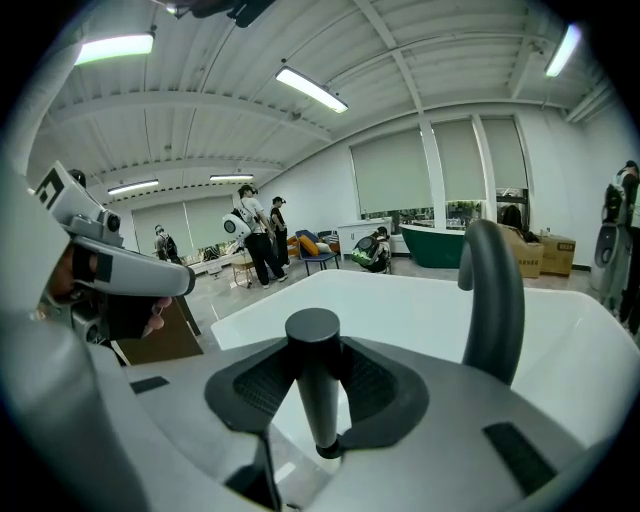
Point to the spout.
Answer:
(493, 300)

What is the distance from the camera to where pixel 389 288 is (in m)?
0.653

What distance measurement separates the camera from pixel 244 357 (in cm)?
6.9

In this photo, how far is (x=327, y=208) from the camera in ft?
12.266

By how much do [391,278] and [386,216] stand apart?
9.036 ft

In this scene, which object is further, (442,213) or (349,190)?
(349,190)

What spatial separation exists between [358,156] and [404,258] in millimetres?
2411

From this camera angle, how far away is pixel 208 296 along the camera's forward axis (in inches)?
94.36

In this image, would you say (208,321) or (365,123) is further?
(365,123)

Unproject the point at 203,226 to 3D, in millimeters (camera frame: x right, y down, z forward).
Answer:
(-3620, -1066, 3945)

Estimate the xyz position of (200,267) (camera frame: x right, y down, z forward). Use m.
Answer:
(-3.786, 0.210, 4.045)

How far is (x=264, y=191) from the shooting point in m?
5.137

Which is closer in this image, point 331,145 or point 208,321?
point 208,321

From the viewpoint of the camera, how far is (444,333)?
0.479m

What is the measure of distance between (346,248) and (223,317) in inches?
98.04

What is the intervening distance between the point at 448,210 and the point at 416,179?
32.51 inches

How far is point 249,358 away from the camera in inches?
2.68

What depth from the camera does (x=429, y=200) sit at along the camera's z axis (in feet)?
7.720
